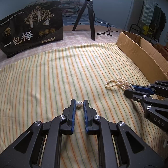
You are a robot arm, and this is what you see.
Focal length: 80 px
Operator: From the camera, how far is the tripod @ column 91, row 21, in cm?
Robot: Depth: 23.6 centimetres.
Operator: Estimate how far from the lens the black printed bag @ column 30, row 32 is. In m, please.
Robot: 0.169 metres, roughly.
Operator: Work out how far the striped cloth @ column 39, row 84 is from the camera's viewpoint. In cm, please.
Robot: Around 13.7 centimetres.
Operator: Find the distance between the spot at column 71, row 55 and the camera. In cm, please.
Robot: Roughly 19.2 centimetres.
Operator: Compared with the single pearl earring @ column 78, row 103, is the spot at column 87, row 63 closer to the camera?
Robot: No
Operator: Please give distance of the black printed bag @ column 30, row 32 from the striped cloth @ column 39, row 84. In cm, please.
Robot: Estimated: 18.4 centimetres.
